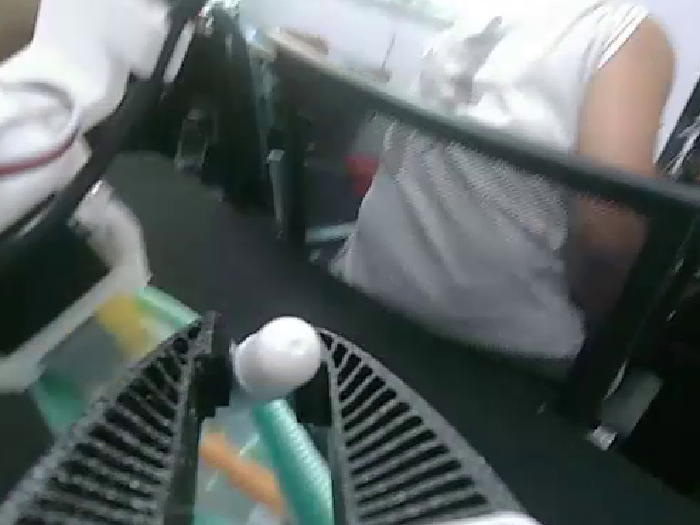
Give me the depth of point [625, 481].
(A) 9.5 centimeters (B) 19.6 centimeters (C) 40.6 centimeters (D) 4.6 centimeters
(C) 40.6 centimeters
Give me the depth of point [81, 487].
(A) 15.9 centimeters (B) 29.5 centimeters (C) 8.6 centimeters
(C) 8.6 centimeters
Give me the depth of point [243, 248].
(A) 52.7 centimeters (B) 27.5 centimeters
(A) 52.7 centimeters
